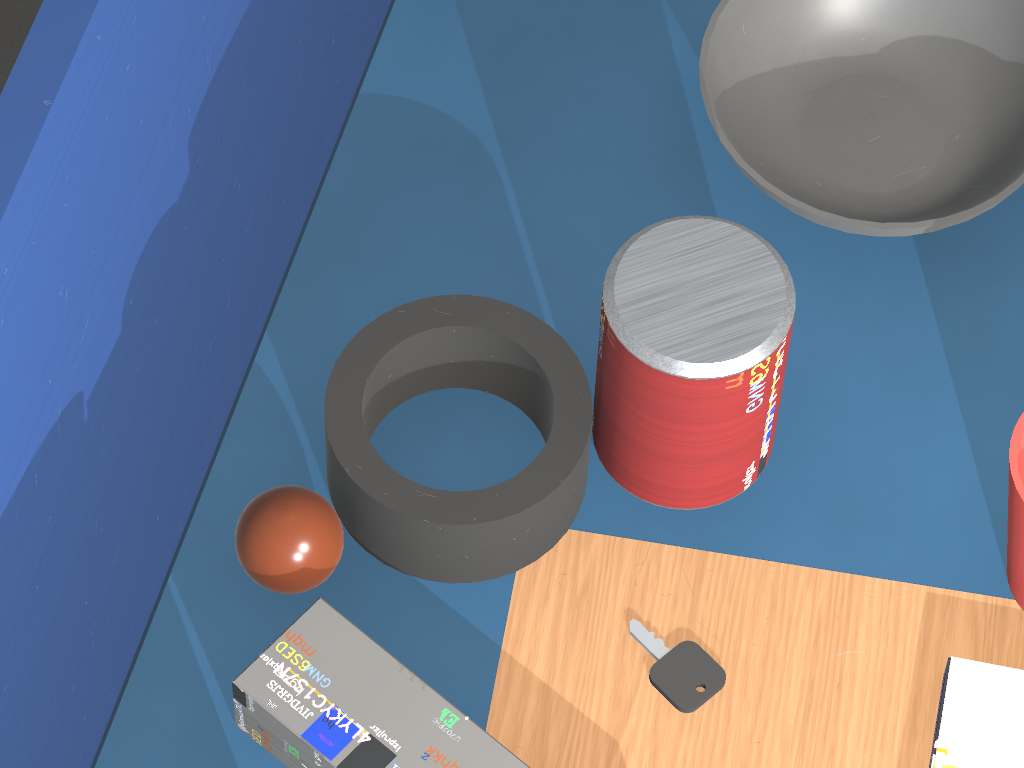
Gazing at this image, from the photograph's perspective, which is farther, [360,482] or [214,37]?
[214,37]

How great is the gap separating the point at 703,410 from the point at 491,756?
15.6 centimetres

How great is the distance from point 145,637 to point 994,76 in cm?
44.0

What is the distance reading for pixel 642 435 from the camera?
143.7cm

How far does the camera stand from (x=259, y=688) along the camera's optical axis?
139.2 cm

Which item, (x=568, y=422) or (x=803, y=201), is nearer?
(x=568, y=422)

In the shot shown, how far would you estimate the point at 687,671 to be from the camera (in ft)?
4.723

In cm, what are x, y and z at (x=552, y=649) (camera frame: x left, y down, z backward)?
(-1.6, 10.5, -144.7)

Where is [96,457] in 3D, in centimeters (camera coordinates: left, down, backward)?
(17.9, 3.2, -158.2)

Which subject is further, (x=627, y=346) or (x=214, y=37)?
(x=214, y=37)

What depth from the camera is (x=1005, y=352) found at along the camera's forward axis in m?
1.523

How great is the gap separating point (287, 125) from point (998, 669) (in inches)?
20.66

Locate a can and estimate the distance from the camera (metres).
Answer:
[691,361], 1.388 metres

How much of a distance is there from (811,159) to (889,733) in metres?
0.269

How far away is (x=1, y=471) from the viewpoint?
1.435m

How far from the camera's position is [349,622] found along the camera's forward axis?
4.618 ft

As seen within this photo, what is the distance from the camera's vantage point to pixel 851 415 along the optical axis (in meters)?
1.506

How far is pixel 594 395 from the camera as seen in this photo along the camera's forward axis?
1.478m
